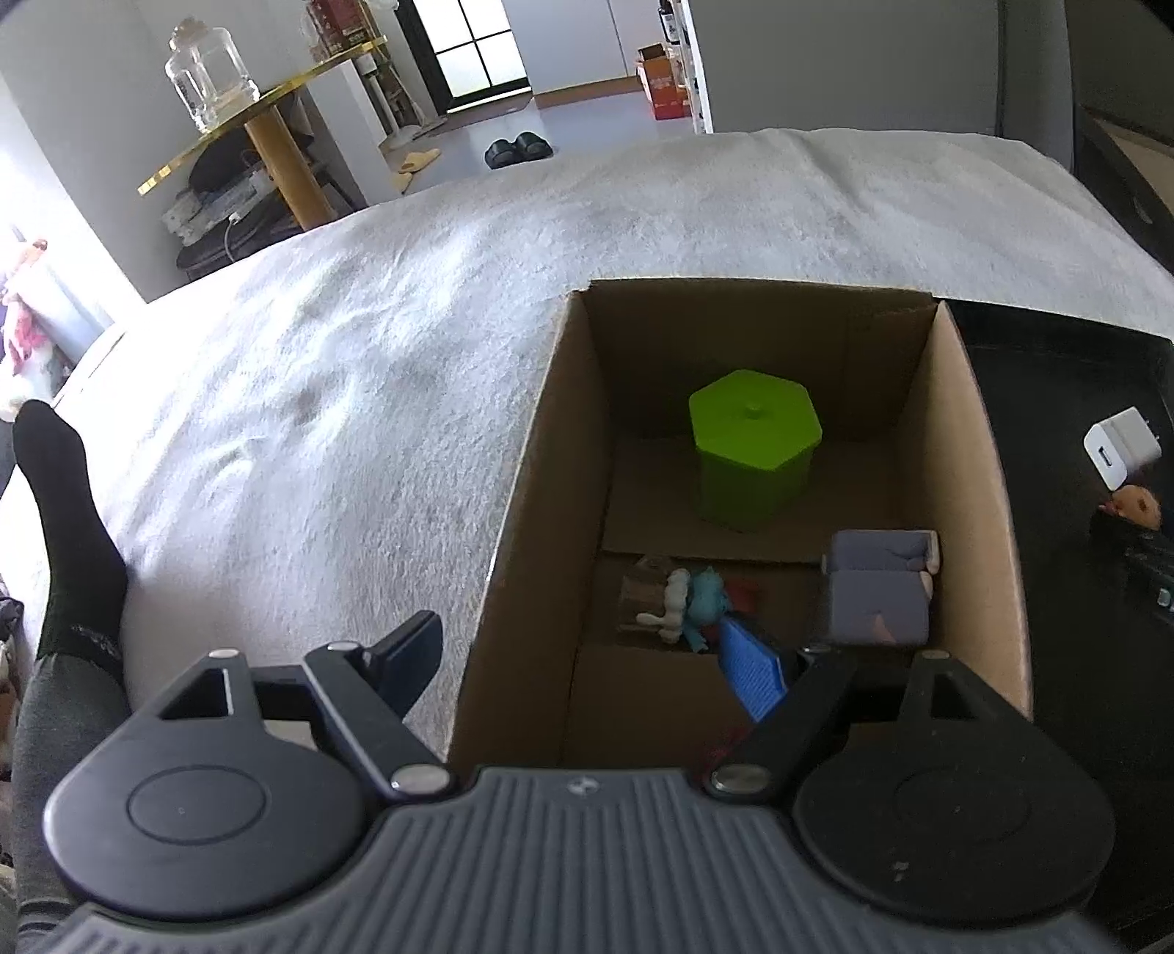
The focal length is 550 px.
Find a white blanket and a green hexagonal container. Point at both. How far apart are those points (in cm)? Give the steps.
White blanket: pixel (303, 435), depth ≈ 34.4 cm
Green hexagonal container: pixel (756, 425), depth ≈ 18.6 cm
Difference in the image plane ≈ 25.5 cm
Depth difference = 34.4 - 18.6 = 15.8 cm
Straight-line distance = sqrt(difference in the image plane^2 + depth difference^2) = sqrt(25.5^2 + 15.8^2) = 30.0 cm
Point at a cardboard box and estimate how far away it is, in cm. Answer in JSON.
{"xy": [556, 687], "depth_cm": 17.5}
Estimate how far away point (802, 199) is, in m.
0.380
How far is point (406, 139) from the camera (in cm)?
216.3
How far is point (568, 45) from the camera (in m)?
1.715
